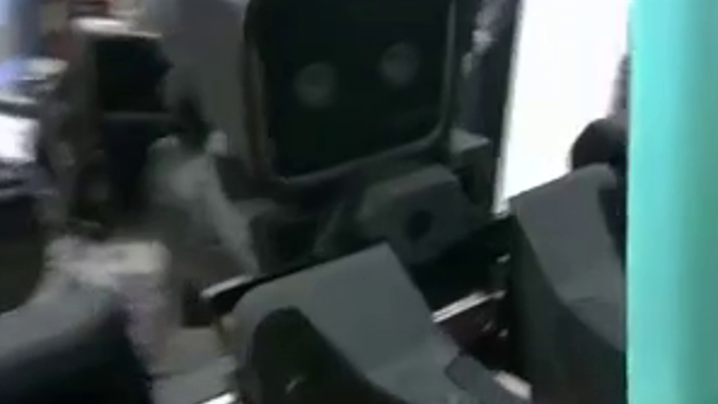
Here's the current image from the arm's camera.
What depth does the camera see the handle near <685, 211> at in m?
approximately 0.087 m
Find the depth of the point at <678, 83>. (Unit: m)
approximately 0.086 m
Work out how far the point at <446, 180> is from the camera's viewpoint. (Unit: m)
approximately 0.164 m
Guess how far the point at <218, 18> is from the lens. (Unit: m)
approximately 0.149 m
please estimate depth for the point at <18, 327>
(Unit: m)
approximately 0.137 m
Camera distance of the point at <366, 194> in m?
approximately 0.162 m
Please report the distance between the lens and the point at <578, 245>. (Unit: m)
approximately 0.155 m
